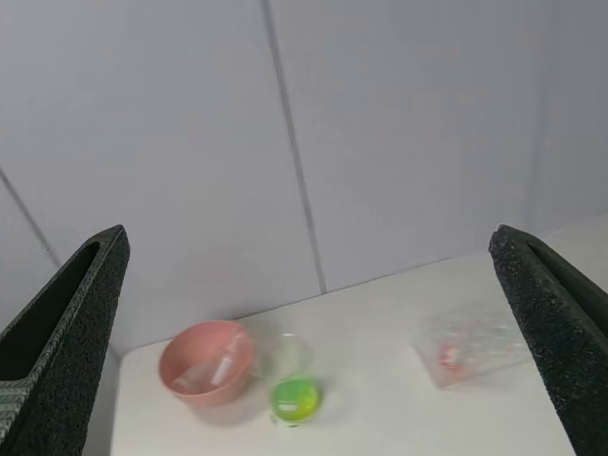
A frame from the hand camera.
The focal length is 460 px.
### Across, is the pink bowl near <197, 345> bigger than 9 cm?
yep

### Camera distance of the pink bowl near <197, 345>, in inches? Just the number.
29.8

